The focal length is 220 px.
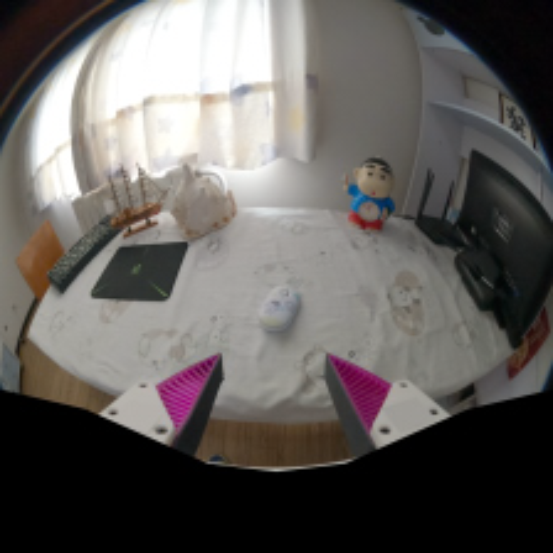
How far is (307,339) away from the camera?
35.9cm

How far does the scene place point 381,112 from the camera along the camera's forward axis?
0.61 m

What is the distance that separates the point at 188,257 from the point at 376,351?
0.46m

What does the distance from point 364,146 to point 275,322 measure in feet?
2.66

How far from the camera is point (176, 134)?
675 mm

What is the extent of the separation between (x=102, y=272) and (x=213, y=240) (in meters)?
0.34

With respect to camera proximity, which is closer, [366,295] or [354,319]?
[354,319]

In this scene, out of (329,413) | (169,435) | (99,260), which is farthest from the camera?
(99,260)

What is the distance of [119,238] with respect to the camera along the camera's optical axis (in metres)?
0.57

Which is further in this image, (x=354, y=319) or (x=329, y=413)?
(x=354, y=319)

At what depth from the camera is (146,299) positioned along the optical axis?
399 millimetres

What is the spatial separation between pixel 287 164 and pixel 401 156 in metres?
0.52

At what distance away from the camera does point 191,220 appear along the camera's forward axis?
542 mm

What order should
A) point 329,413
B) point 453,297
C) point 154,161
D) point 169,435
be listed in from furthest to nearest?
point 154,161, point 453,297, point 329,413, point 169,435

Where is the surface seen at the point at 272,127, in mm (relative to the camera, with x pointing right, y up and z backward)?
(-15, 544, -656)

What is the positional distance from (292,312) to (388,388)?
0.943ft

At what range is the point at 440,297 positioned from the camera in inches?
16.74

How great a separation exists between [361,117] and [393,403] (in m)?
0.94

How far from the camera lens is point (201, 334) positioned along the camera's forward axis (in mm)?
355

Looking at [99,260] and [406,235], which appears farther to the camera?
[406,235]

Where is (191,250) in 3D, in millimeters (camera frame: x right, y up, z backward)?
(-219, 64, -523)

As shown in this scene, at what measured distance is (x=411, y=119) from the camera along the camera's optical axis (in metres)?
0.59

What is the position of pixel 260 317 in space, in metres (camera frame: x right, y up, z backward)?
(-0.028, -0.072, -0.368)
